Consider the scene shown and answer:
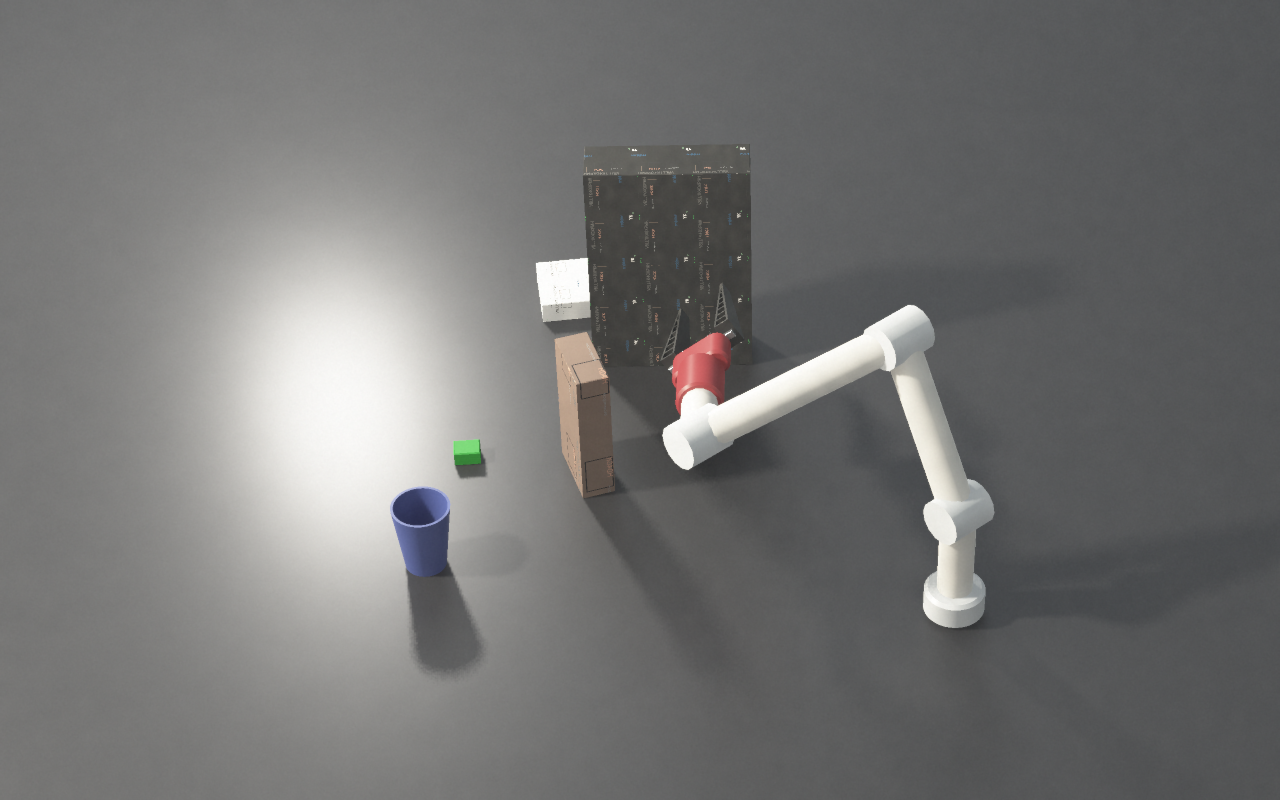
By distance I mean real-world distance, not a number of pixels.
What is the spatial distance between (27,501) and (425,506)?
49.4cm

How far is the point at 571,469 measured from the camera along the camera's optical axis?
339.4cm

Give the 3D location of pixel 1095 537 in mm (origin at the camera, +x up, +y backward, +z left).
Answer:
(-157, -3286, -521)

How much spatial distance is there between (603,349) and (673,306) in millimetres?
110

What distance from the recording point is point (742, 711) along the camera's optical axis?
10.164 ft

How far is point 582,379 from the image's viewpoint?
3.26 m

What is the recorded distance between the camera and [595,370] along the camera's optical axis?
3268 mm

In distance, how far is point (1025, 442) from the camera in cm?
341.5

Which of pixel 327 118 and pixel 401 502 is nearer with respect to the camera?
pixel 401 502

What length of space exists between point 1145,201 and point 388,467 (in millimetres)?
1080

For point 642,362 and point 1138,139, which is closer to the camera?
point 642,362

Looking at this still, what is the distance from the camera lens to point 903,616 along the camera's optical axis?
10.498 feet

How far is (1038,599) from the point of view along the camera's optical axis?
321.3cm

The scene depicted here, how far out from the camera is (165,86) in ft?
13.28

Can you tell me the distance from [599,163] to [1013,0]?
1.01 meters

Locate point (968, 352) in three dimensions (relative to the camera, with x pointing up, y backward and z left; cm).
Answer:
(5.9, -354.5, -40.6)

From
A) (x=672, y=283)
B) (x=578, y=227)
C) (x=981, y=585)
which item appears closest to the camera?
(x=981, y=585)

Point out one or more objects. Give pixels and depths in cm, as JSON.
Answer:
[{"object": "box", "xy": [564, 289], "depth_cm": 362.2}]
